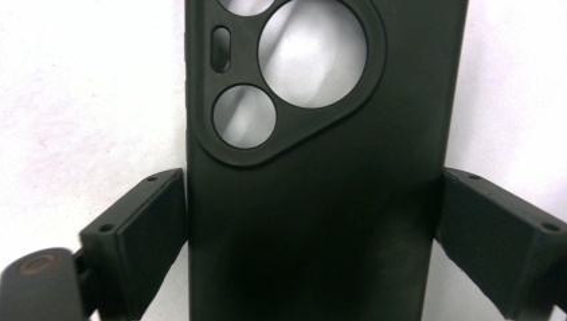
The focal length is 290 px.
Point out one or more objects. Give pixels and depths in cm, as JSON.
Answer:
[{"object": "black phone case", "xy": [321, 202], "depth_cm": 8.3}]

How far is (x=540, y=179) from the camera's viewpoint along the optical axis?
0.319 feet

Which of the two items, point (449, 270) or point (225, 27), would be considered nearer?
point (225, 27)

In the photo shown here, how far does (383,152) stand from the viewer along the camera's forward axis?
8.0 cm

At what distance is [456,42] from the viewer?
74 mm

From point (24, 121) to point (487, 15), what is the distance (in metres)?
0.15

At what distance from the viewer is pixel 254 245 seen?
3.43 inches

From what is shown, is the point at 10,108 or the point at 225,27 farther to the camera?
the point at 10,108

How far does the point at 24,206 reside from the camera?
10.3 centimetres

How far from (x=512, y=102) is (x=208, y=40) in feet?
0.31

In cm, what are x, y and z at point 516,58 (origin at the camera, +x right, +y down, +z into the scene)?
(7.3, -3.2, 9.1)

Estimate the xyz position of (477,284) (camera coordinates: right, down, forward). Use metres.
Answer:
(0.048, 0.031, 0.072)

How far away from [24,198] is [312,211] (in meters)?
0.10

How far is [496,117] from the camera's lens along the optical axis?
9.4 centimetres

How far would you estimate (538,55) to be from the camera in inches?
3.57

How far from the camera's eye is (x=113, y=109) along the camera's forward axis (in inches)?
3.78

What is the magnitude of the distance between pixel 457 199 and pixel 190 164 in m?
0.07
